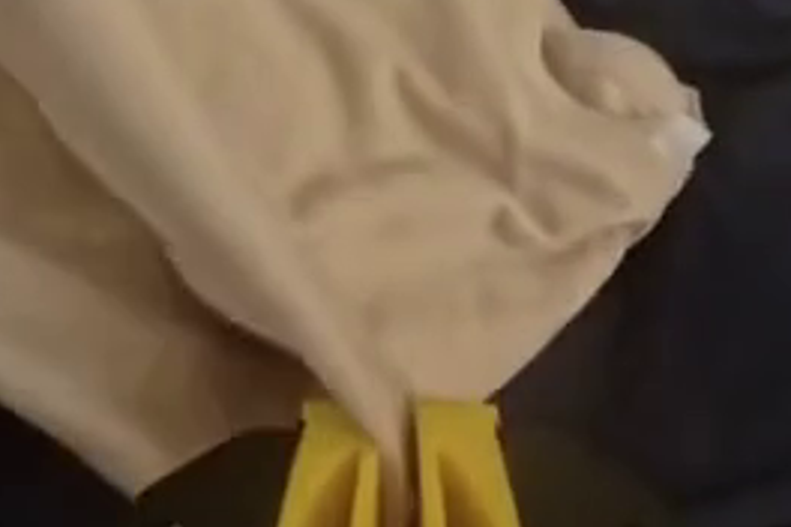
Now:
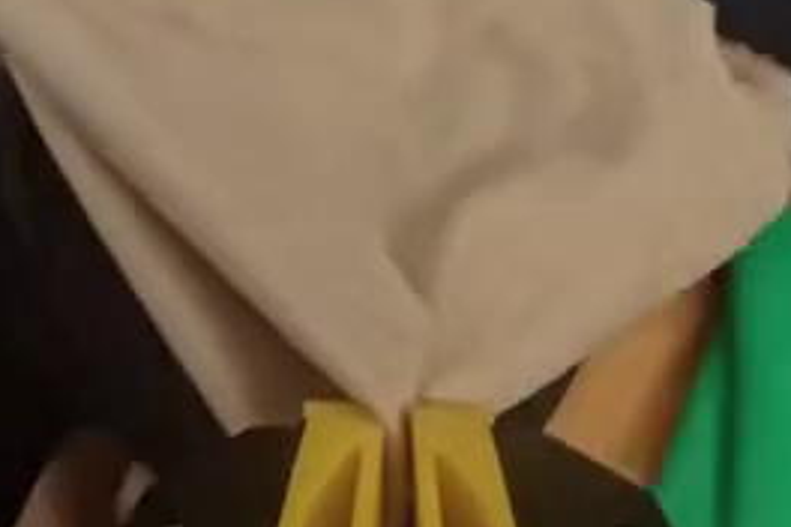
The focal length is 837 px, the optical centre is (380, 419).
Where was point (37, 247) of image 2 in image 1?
out of view
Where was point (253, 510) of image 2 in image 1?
on the gripper
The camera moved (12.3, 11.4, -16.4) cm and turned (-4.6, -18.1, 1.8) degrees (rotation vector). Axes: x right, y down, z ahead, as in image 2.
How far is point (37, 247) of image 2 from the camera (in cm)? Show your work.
Same point in image 1: out of view, so can't triangulate
Depth by eye ≈ 38.8 cm
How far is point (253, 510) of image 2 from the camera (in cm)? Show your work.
Same point in image 1: it moves with the camera, so can't triangulate
Depth by eye ≈ 9.6 cm
